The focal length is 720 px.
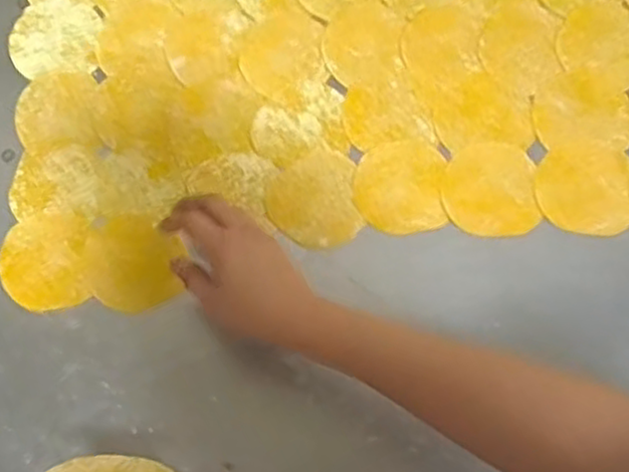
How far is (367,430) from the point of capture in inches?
21.94

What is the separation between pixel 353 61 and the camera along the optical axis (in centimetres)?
65.1

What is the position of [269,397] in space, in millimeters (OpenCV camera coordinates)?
(-36, 129, 560)

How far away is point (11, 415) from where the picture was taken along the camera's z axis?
21.36 inches

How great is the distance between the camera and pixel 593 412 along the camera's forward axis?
1.197 ft

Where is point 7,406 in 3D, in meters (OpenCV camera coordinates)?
(-0.244, 0.135, 0.545)

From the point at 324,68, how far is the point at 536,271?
0.822 feet

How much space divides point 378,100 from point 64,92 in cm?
27.2

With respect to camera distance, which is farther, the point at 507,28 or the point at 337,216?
the point at 507,28

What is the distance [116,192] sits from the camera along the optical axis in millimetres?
605

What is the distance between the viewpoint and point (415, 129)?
0.633 meters

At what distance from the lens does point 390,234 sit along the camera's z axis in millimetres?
603

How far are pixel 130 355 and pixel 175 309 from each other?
0.051 metres

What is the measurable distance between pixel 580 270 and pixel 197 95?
0.354 m

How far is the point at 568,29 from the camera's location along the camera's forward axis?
66.7cm

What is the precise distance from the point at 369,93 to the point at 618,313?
27.5 centimetres

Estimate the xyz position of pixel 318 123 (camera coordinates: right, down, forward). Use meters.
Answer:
(0.001, -0.094, 0.633)

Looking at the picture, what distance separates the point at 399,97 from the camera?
0.643 meters

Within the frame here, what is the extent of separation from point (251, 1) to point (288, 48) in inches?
2.28
